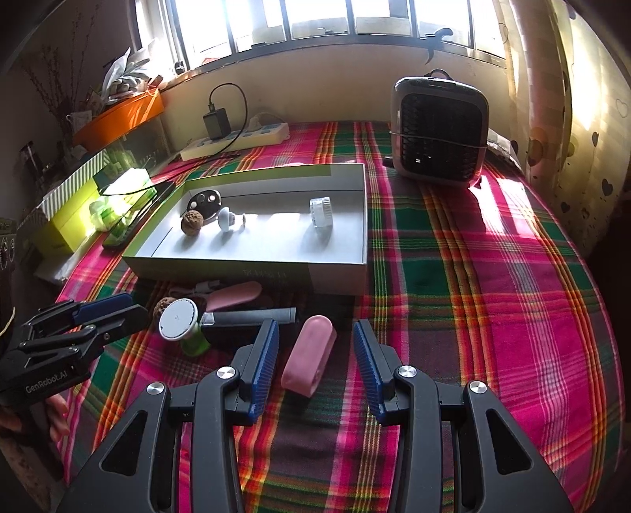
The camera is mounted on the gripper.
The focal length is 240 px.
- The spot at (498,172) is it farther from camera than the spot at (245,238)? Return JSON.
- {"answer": true}
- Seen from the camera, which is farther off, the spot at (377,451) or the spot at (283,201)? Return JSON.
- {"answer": "spot at (283,201)"}
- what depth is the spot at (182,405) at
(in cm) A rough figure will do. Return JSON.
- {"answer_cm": 6}
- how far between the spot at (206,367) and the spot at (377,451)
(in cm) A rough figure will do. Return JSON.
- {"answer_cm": 13}
